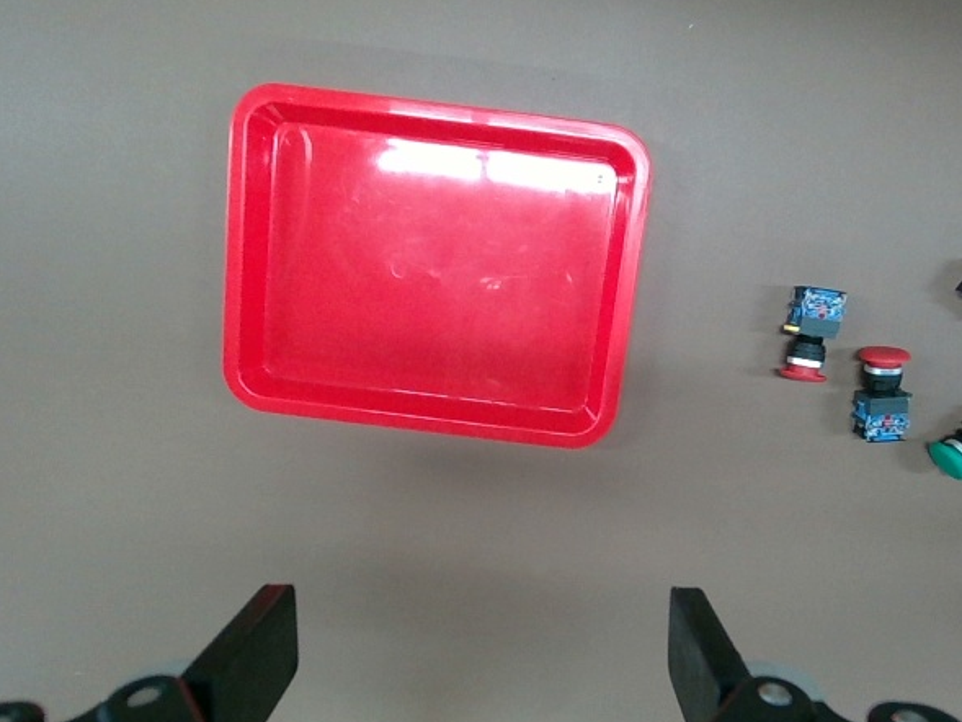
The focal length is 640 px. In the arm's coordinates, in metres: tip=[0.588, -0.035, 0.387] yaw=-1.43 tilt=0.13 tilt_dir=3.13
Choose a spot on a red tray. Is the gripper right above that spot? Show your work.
Red tray: at (430, 276)
Where the gripper would land: (521, 336)
Offset right in the image ≈ -0.077 m
Offset up in the image ≈ 0.053 m
Image right, in the arm's axes = (cos(yaw), sin(yaw)) = (cos(-1.43), sin(-1.43)) = (0.140, -0.990)
Image up, in the arm's axes = (-sin(yaw), cos(yaw)) = (0.990, 0.140)
Move = offset right * image right + offset up * image up = -0.077 * (0.140, -0.990) + 0.053 * (0.990, 0.140) = (0.042, 0.084) m
New position = tip + move = (0.588, -0.035) + (0.042, 0.084) = (0.630, 0.049) m
Distance to move = sqrt(0.042^2 + 0.084^2) = 0.094 m
Lined up (within 0.02 m)? 0.094 >= 0.02, so no
